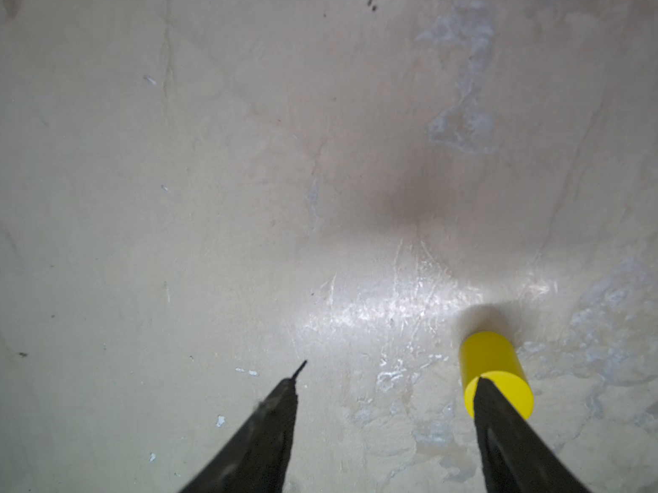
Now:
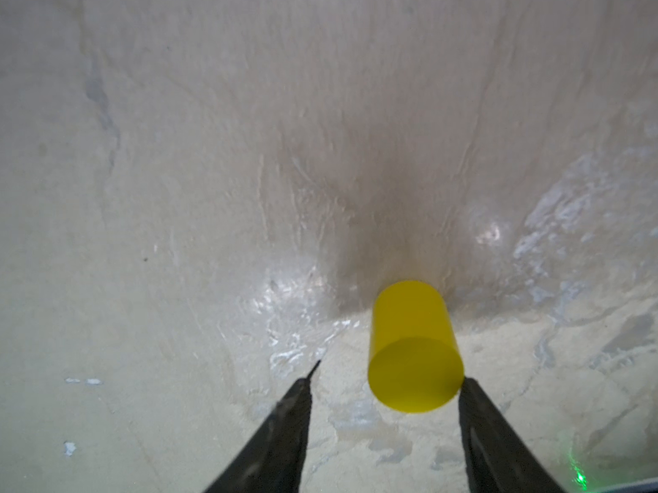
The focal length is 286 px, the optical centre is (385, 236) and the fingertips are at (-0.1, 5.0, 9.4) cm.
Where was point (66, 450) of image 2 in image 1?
[217, 422]
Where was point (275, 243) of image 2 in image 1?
[399, 293]
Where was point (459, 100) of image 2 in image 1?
[537, 217]
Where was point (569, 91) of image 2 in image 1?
[615, 218]
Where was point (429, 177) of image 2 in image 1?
[511, 263]
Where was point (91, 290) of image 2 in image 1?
[272, 309]
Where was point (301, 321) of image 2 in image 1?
[406, 350]
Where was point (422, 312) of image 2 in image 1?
[497, 357]
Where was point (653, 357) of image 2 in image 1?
out of view
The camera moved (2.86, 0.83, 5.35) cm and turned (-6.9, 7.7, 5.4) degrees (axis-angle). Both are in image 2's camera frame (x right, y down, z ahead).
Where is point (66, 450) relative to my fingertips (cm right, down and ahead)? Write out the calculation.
In image 1: (217, 422)
Lens distortion: small
Without the rotation = (217, 422) rotated by (6.9, -7.7, -5.4) degrees = (194, 406)
Shift in x = 194 − 66 = 128 px
Pixels from centre = 194 − 385 = -191 px
Depth = (focal length × move right − pixels from centre × move ahead) / shift = (286 × 2.86 − (-191) × 5.35) / 128 = (817.96 − (-1021.85)) / 128 = 1839.81 / 128 = 14.4 cm
Right of the camera ≈ -16.1 cm
Down from the camera ≈ 10.1 cm
From the fingertips = (right, down, depth) − fingertips = (-16.1, 10.1, 14.4) − (-0.1, 5.0, 9.4) = (-16.0, 5.1, 5.0) cm
Between the fingers? no
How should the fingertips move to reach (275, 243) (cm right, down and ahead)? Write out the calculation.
In image 1: (399, 293)
Lens distortion: small
Without the rotation = (399, 293) rotated by (6.9, -7.7, -5.4) degrees = (364, 258)
Shift in x = 364 − 275 = 89 px
Pixels from centre = 364 − 385 = -21 px
Depth = (focal length × move right − pixels from centre × move ahead) / shift = (286 × 2.86 − (-21) × 5.35) / 89 = (817.96 − (-112.35)) / 89 = 930.31 / 89 = 10.5 cm
Right of the camera = (x − centre x) × depth / focal length = (275 − 385) × 10.5 / 286 = -4.0 cm
Down from the camera = (y − centre y) × depth / focal length = (243 − 236) × 10.5 / 286 = 0.3 cm
From the fingertips = (right, down, depth) − fingertips = (-4.0, 0.3, 10.5) − (-0.1, 5.0, 9.4) = (-3.9, -4.7, 1.1) cm
Between the fingers? no
